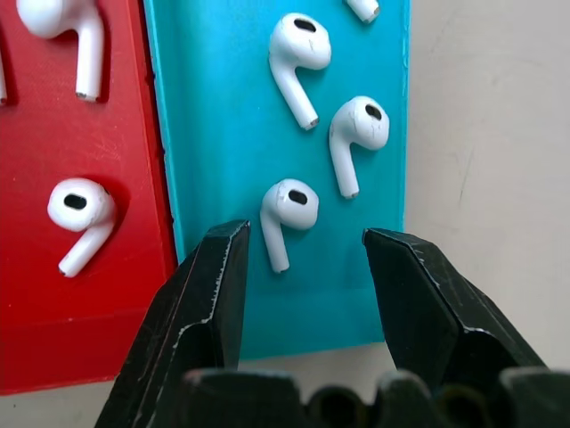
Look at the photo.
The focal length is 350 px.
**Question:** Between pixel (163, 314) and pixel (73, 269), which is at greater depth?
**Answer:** It's pixel (73, 269).

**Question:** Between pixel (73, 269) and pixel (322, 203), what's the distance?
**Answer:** Roughly 7.8 centimeters in a straight line.

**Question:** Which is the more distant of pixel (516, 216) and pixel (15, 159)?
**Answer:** Farther: pixel (516, 216)

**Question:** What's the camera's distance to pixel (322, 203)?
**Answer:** About 11.3 centimeters from the camera.

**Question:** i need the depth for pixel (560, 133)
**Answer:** It's roughly 12.3 centimeters from the lens.

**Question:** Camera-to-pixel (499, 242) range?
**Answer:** I'd say 12.8 centimeters.

